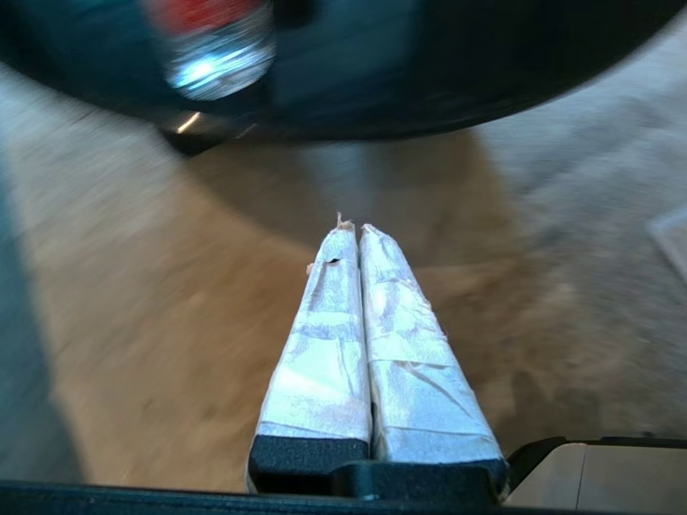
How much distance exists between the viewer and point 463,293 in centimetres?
76.9

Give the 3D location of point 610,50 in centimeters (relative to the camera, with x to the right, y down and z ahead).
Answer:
(21.3, -16.6, 38.6)

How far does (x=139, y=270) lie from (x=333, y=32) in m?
0.540

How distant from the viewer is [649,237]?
0.826 m

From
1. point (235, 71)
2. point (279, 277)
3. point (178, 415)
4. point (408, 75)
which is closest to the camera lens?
point (235, 71)

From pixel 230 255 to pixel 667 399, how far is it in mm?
714

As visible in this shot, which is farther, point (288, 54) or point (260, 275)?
point (260, 275)

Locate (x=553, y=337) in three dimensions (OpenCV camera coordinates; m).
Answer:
(0.329, 0.128, 0.749)

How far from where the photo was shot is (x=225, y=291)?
2.451 feet

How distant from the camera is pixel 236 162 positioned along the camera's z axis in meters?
0.843

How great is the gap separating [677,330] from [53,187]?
1.085 m

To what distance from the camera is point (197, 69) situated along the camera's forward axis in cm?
32.2

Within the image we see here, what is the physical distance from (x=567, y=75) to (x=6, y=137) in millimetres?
949

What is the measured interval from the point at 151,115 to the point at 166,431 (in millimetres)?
499

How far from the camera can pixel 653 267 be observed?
31.70 inches

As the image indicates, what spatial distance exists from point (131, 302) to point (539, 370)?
65.5cm

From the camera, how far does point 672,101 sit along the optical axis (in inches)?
37.26

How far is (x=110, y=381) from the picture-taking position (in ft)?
2.239

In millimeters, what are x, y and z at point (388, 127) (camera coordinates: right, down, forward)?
(33, -96, 347)

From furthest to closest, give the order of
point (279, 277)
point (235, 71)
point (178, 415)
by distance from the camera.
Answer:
point (279, 277), point (178, 415), point (235, 71)

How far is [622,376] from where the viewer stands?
73.2cm

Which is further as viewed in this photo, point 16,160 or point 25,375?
point 16,160
